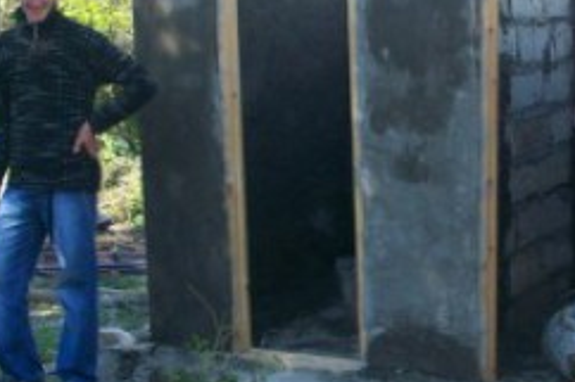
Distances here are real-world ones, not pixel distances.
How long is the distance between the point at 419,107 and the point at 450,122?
0.17m

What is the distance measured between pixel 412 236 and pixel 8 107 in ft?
6.26

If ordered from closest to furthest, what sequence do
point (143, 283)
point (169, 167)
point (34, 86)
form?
1. point (34, 86)
2. point (169, 167)
3. point (143, 283)

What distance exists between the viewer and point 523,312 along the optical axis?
658cm

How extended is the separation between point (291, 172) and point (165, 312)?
1.08 m

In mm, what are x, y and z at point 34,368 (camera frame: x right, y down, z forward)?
(-1097, 775, 5660)

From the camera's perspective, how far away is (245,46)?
259 inches

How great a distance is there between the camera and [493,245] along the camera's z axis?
5.72 metres

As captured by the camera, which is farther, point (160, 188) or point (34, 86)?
point (160, 188)

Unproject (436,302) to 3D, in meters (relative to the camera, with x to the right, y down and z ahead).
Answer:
(0.70, 0.52, 5.84)

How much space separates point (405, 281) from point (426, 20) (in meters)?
1.24

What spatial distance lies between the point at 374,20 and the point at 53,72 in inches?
57.9

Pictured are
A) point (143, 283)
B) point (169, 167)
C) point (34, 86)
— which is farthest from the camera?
point (143, 283)

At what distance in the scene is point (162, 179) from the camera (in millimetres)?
6518

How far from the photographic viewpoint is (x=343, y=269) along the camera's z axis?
7.24 metres

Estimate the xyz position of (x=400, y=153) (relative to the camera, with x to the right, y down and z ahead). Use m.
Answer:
(0.53, -0.18, 5.84)

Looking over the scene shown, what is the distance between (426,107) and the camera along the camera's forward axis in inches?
226

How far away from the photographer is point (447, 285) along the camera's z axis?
579 centimetres

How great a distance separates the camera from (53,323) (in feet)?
24.8

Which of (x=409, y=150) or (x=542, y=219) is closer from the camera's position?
(x=409, y=150)

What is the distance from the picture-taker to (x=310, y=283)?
7.36 meters

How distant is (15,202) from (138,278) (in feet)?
11.1
